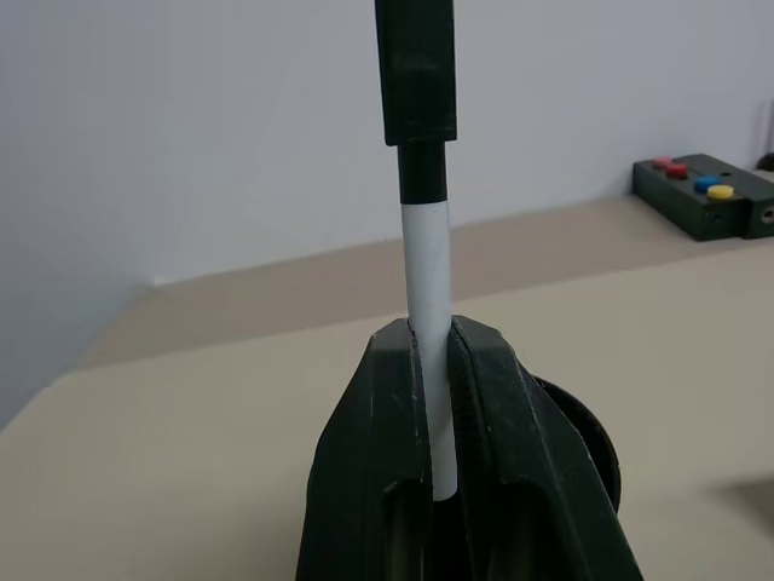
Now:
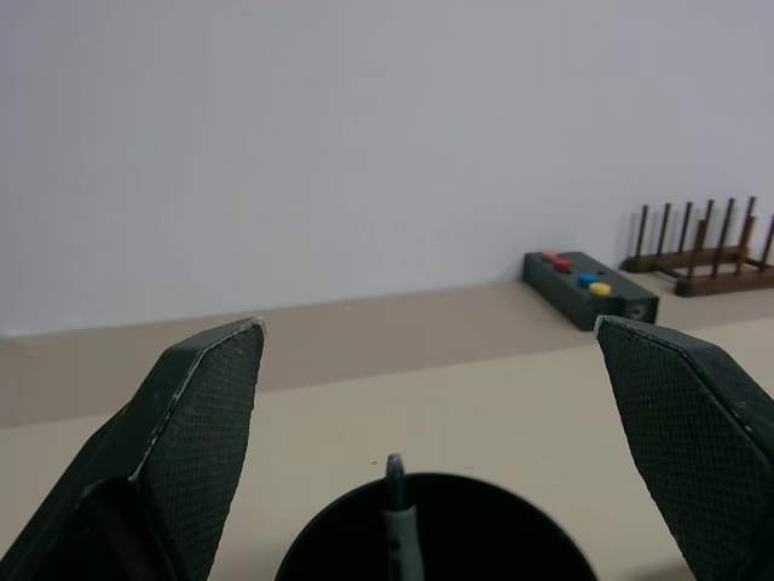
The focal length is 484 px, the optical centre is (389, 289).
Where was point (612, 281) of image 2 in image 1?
[737, 182]
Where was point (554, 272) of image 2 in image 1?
[667, 180]
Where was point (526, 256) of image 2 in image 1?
[635, 165]
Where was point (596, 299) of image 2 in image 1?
[715, 204]
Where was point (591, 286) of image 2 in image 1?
[710, 190]
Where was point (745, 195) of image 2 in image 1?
out of view
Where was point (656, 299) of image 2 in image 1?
out of view
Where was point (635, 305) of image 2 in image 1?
[766, 207]
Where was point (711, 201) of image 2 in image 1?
out of view
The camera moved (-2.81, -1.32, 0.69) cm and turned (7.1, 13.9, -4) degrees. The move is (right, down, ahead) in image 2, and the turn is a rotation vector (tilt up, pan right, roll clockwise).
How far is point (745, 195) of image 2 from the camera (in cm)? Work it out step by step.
Same point in image 1: out of view, so can't triangulate
Depth ≈ 72.7 cm
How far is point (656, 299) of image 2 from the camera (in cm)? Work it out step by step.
Same point in image 1: out of view, so can't triangulate
Depth ≈ 52.3 cm
